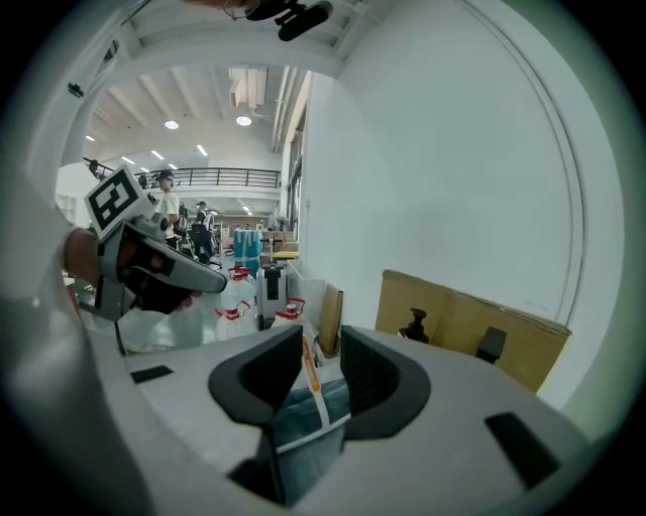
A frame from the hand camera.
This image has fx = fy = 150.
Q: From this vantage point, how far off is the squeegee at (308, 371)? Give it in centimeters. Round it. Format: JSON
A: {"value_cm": 29}
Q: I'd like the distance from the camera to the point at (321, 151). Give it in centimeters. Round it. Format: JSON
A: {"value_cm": 136}
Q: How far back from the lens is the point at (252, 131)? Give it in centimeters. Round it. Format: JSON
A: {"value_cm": 439}
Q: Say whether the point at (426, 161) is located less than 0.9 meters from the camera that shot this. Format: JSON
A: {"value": true}
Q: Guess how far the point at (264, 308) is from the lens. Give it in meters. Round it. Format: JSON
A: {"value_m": 1.16}
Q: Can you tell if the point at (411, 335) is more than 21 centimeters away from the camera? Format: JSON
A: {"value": true}
